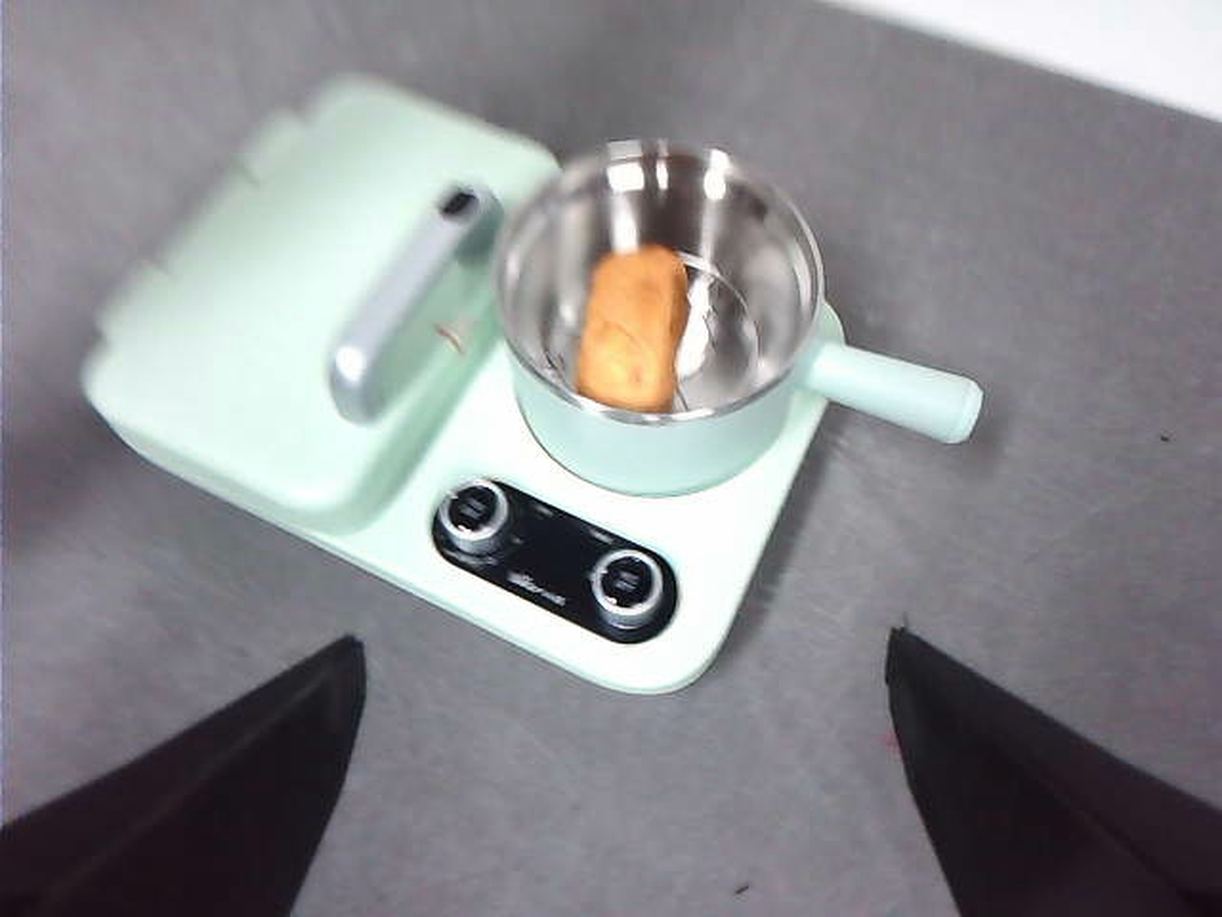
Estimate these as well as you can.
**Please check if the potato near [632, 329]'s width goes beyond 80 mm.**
No

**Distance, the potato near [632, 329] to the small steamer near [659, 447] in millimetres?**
About 56 mm

